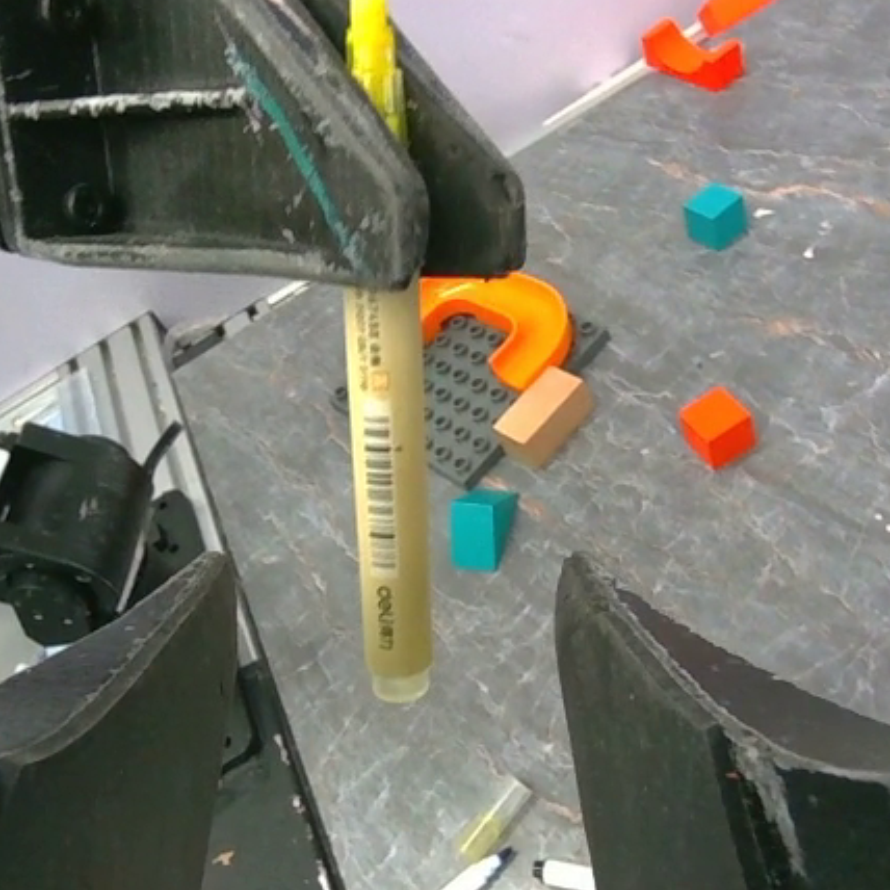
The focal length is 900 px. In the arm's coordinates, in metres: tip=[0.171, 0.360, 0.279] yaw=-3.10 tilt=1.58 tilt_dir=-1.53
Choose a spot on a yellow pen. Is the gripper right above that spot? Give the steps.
Yellow pen: at (385, 466)
Going straight down, the gripper lands at: (395, 569)
Offset right in the picture ≈ 0.007 m
Offset up in the picture ≈ 0.003 m
Picture right, in the arm's axes = (cos(yaw), sin(yaw)) = (cos(-3.10), sin(-3.10)) = (-0.999, -0.042)
Picture up, in the arm's axes = (-sin(yaw), cos(yaw)) = (0.042, -0.999)
Move = offset right × picture right + offset up × picture up = 0.007 × (-0.999, -0.042) + 0.003 × (0.042, -0.999) = (-0.007, -0.003) m
New position = tip + move = (0.171, 0.360) + (-0.007, -0.003) = (0.164, 0.357) m
Distance to move = √((-0.007)² + (-0.003)²) = 0.008 m
Lined up (within 0.02 m)? 0.008 < 0.02, so yes
